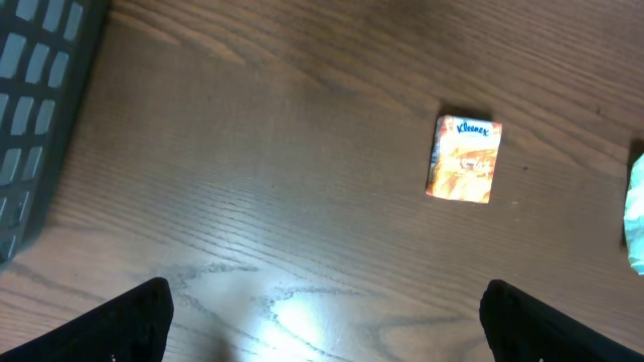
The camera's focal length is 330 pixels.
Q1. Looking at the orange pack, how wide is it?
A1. Approx. 5.7 centimetres

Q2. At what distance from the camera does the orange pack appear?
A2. Approx. 29.2 centimetres

